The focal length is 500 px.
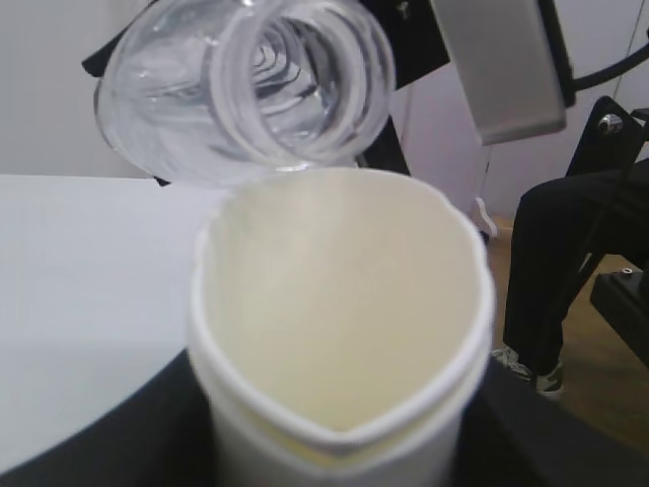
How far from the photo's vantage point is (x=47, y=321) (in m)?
0.314

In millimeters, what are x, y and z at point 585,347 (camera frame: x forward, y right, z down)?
(1418, 735, 339)

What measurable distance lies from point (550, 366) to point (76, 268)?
115.6 centimetres

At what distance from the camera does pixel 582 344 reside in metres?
1.431

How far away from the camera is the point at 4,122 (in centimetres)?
77.9

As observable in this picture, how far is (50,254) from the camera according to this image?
0.383 meters

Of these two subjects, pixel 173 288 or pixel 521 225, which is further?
pixel 521 225

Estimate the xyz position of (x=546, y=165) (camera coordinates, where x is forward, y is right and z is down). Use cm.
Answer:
(198.5, 87.5, -24.2)

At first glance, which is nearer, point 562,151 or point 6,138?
point 6,138

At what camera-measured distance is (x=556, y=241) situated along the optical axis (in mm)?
993

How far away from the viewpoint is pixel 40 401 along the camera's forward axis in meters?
0.258

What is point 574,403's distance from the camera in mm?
1231

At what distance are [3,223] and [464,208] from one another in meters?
1.823

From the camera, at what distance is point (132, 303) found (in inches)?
13.13

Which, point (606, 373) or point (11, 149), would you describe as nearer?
point (11, 149)

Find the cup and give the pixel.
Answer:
(341, 335)

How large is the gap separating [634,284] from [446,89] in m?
1.556

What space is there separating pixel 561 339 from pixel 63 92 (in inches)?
46.65
